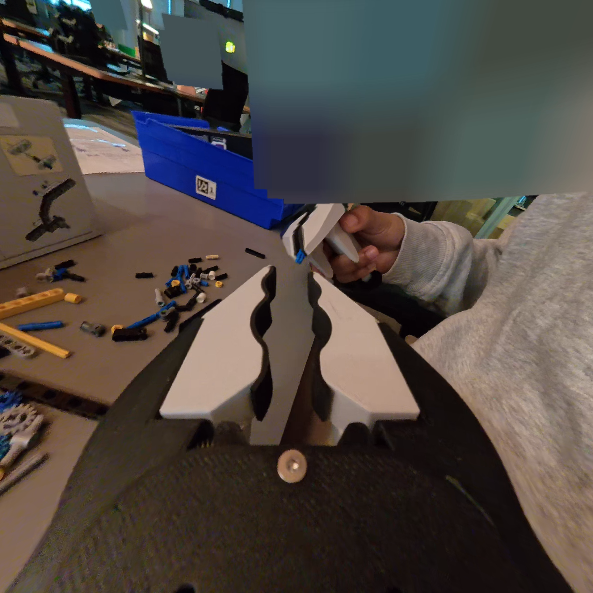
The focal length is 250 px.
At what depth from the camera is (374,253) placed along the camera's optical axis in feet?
0.820

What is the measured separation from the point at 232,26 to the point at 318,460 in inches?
277.07

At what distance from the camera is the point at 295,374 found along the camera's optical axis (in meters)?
0.225

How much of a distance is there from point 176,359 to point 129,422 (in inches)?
0.81

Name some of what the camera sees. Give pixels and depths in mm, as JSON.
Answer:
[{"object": "grey table", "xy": [154, 231], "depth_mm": 338}, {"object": "blue bin", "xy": [199, 173], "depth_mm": 433}, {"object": "blue pin", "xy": [300, 256], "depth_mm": 172}, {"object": "yellow beam", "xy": [29, 301], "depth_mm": 193}, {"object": "instruction stand", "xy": [41, 186], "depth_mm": 232}]

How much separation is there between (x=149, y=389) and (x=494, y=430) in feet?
0.661

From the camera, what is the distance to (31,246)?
0.233m

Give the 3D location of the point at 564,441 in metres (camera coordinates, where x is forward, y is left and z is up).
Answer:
(0.133, -0.143, -0.078)

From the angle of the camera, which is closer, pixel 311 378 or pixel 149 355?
pixel 149 355

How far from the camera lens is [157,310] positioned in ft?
0.772

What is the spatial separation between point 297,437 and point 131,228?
1.070 ft

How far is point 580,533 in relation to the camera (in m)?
0.110

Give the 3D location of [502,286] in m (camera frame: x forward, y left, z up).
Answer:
(0.224, -0.186, 0.009)

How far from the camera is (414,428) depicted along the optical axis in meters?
0.061

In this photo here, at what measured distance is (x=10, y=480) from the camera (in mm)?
121

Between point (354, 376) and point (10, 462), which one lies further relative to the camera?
point (10, 462)

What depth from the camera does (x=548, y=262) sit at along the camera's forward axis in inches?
7.33

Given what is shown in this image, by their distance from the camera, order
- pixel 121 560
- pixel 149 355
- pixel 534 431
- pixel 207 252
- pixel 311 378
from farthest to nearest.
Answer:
pixel 207 252 → pixel 311 378 → pixel 149 355 → pixel 534 431 → pixel 121 560
